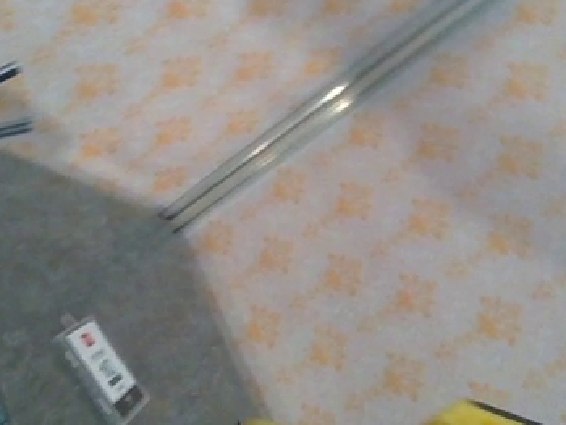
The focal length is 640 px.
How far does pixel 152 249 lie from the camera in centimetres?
75.7

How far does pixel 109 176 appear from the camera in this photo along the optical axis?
0.762 metres

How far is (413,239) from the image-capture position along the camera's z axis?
77.6 cm

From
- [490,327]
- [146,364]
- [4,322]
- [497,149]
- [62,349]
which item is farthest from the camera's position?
[497,149]

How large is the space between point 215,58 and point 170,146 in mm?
139

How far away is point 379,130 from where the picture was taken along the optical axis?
826mm

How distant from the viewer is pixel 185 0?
0.613 meters

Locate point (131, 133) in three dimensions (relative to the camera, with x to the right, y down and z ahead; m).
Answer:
(-0.176, -0.092, 0.731)

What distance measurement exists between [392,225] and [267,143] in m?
0.200

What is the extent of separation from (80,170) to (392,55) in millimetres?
411

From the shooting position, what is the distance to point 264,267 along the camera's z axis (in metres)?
0.845

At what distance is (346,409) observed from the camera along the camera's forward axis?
2.480 ft

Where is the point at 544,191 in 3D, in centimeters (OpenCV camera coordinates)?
(29.1, -2.3, 73.0)

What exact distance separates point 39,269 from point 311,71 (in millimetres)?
423

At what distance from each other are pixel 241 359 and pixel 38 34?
18.16 inches

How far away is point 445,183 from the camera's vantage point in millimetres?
776

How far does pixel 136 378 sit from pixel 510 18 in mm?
605

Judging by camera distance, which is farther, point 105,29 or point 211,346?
point 211,346

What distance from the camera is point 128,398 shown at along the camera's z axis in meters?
0.518

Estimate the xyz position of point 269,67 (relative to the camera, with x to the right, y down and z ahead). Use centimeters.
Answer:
(-1.7, -17.2, 75.3)

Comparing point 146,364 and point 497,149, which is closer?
point 146,364

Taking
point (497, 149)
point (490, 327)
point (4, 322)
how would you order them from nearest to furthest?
1. point (4, 322)
2. point (490, 327)
3. point (497, 149)

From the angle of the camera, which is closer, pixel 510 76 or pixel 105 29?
pixel 105 29
